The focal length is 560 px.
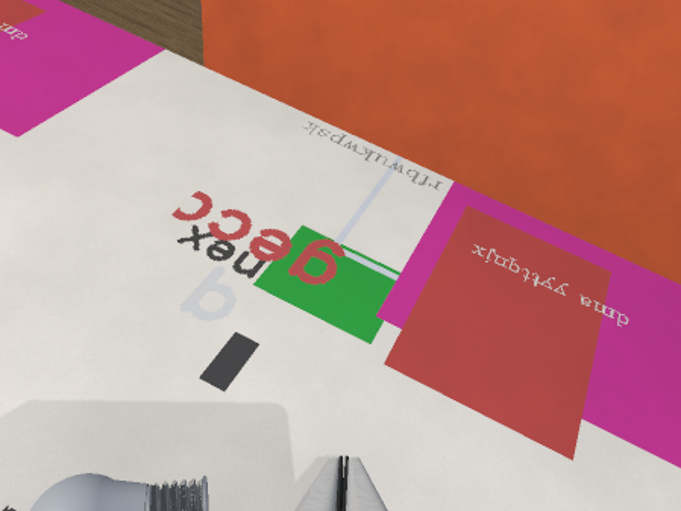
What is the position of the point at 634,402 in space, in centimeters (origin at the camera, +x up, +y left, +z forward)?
(-5.4, -10.7, 19.4)

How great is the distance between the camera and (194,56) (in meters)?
1.57

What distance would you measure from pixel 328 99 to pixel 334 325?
51.9 centimetres

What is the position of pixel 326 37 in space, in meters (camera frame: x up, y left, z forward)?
(0.240, 0.014, 0.618)

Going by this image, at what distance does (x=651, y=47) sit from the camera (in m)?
0.47

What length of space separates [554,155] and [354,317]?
1.499 ft

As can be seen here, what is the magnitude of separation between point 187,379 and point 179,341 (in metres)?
0.01

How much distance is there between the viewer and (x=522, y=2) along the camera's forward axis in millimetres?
497

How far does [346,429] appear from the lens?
17.3 centimetres

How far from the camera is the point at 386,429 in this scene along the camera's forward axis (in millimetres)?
175

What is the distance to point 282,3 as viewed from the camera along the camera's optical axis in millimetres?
617

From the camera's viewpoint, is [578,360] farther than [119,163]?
No

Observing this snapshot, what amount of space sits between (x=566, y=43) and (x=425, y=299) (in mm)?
401

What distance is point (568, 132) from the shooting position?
1.820 ft

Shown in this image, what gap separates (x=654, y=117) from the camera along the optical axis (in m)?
0.50
